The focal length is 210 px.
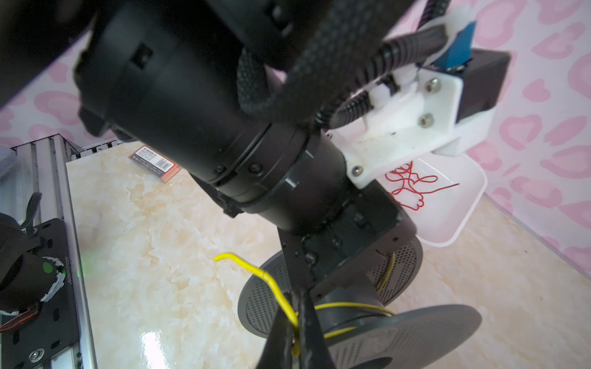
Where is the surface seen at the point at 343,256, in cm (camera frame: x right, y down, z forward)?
(2.3, 3.1, 9.7)

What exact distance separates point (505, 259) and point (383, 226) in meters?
0.47

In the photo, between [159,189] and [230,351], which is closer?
[230,351]

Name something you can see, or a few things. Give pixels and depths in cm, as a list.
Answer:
- spool [399,332]: 12.7 cm

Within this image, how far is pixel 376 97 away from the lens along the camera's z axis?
0.10 metres

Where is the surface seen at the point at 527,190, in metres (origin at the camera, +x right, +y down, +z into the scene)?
(0.480, 0.009, 0.423)

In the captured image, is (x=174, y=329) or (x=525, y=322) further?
(x=525, y=322)

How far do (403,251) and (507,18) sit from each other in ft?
1.48

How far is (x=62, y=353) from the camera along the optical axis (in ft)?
0.85

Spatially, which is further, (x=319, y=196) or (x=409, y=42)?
(x=319, y=196)

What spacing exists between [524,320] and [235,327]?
1.486 feet

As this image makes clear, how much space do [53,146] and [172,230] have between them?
0.34 metres

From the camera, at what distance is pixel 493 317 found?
32.7 centimetres

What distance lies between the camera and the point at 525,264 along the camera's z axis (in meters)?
0.38

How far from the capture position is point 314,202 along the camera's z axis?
0.10 metres

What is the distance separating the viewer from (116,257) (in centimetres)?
32.8

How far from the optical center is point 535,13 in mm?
332

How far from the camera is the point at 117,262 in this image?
0.33 meters
